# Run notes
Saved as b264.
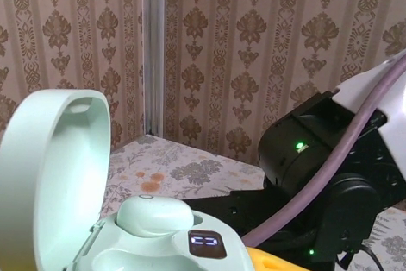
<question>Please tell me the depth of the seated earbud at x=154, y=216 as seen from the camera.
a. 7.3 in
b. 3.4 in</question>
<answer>b. 3.4 in</answer>
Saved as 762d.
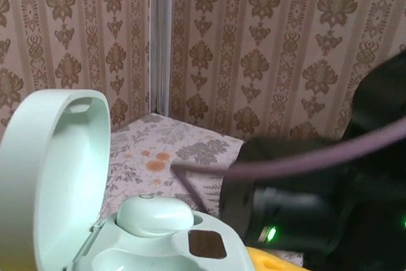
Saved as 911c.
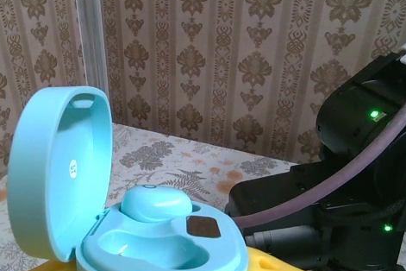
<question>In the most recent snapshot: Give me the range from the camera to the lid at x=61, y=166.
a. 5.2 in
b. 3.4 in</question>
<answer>b. 3.4 in</answer>
